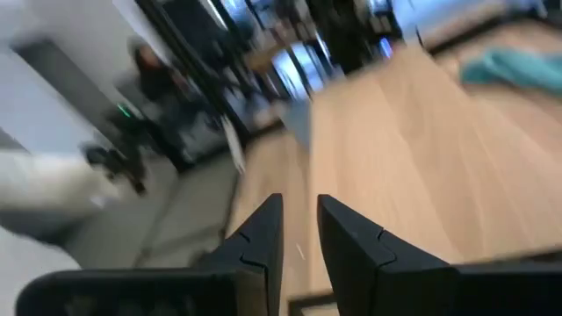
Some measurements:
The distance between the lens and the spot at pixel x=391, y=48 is 506 millimetres.
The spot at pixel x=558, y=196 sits 194 millimetres from the camera.
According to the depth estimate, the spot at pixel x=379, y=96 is 412 millimetres from the camera.
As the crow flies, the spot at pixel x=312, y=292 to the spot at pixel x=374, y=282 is 200 millimetres.
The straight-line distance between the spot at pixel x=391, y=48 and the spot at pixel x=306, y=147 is 284 millimetres.
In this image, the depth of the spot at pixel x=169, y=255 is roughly 2120 millimetres.
